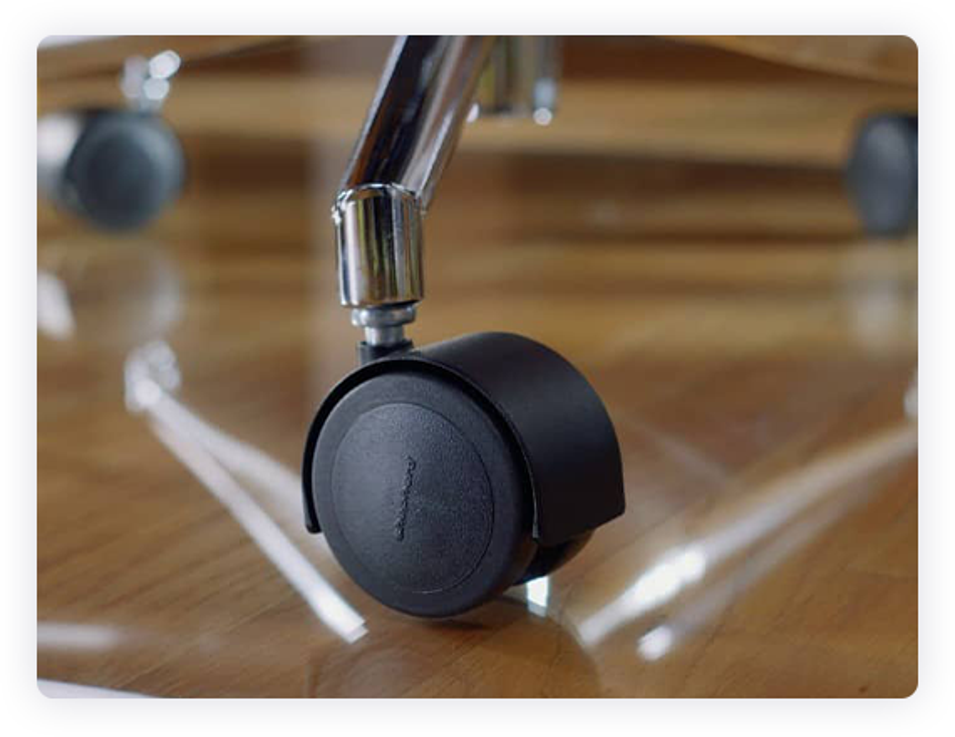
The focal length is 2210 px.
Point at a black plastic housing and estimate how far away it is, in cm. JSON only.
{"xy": [461, 471], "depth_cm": 43.8}
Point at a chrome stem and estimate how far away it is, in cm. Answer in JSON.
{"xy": [402, 176], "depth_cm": 46.2}
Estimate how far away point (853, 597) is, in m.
0.469
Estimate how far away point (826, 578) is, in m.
0.479
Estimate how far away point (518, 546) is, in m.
0.436
